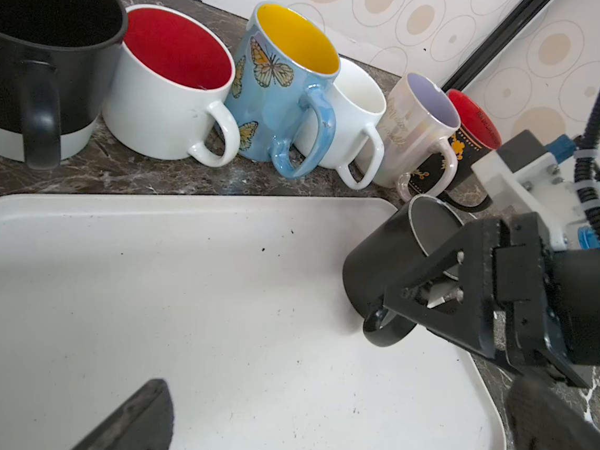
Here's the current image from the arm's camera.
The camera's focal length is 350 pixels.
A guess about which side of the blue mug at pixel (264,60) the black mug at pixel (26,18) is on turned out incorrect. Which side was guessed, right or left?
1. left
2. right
2
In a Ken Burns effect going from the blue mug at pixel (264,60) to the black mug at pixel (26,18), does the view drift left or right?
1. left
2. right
1
